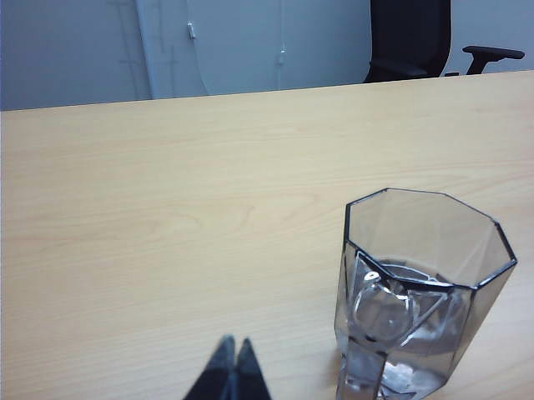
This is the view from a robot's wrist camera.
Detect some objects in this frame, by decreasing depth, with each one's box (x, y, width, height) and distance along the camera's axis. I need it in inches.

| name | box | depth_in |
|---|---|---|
| black office chair | [365, 0, 160, 82] | 62.3 |
| clear glass cup | [335, 188, 181, 212] | 9.3 |

